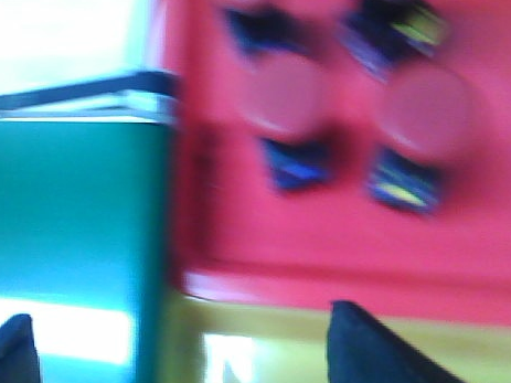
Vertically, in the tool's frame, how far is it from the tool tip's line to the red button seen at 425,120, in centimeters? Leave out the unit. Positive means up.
2.7
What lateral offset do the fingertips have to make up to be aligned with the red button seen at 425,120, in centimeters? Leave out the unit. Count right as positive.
9.0
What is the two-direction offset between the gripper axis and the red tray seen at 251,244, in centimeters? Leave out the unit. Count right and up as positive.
(3.4, -5.0)
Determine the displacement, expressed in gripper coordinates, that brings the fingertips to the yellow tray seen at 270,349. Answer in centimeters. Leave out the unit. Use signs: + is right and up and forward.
(4.2, -9.2, 12.9)
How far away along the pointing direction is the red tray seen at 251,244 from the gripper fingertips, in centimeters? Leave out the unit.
16.0
